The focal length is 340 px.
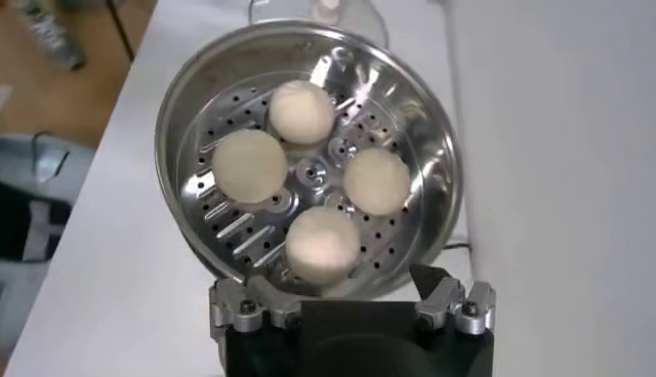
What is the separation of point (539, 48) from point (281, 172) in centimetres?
44.2

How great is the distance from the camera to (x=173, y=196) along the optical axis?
0.27m

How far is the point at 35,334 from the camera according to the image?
0.38 m

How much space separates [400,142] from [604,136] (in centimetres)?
23.0

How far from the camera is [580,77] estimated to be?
424mm

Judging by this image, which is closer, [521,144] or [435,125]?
[435,125]

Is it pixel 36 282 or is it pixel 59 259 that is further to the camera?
pixel 36 282

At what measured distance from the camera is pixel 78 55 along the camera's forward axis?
51.68 inches

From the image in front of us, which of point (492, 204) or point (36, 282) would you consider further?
point (36, 282)

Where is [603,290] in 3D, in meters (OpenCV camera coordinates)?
(0.289, 0.107, 0.354)

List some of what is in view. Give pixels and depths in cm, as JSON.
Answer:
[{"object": "baozi", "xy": [323, 240], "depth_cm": 31.4}, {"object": "steamer", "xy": [196, 103], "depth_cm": 35.9}]

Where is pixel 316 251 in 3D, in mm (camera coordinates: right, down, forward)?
(-15, 57, 313)

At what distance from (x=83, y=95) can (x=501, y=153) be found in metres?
1.46

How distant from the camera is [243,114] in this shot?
394mm

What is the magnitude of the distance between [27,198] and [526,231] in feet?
3.53

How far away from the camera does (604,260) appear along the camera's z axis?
35.8 centimetres

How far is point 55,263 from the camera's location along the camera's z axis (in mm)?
415

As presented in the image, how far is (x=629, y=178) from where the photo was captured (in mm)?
347
